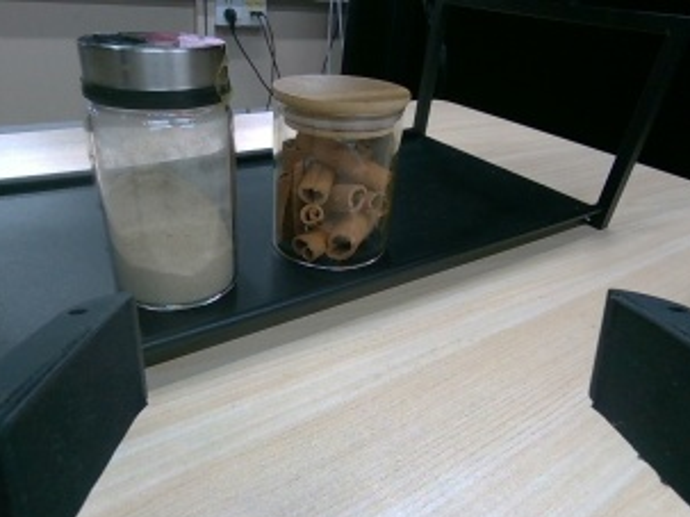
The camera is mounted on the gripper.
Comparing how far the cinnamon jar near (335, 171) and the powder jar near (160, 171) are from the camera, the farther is the cinnamon jar.
